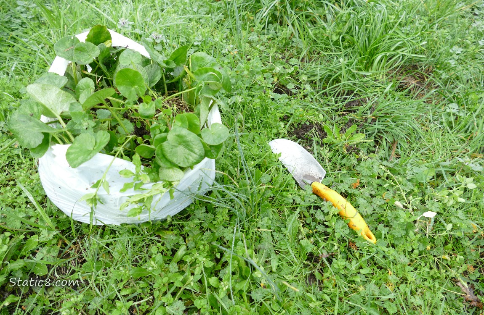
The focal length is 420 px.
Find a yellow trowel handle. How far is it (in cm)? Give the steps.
Position in the image: (344, 210)
Opposite edges: (313, 182), (376, 240)
Size in pixels = sqrt((376 - 313)^2 + (240 - 182)^2) = 86 px
Actual size: about 15.8 cm
Distance from the camera = focal length * actual size / size in pixels = 420 * 15.8 / 86 = 77.2 cm
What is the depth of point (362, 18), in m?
1.014
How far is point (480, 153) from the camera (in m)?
0.929
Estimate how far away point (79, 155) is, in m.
0.558
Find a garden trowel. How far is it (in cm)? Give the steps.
Position in the image: (313, 179)
Opposite edges: (276, 139), (375, 242)
Size in pixels = sqrt((375 - 276)^2 + (242 - 139)^2) = 143 px
Actual size: about 28.4 cm
Distance from the camera = focal length * actual size / size in pixels = 420 * 28.4 / 143 = 83.4 cm
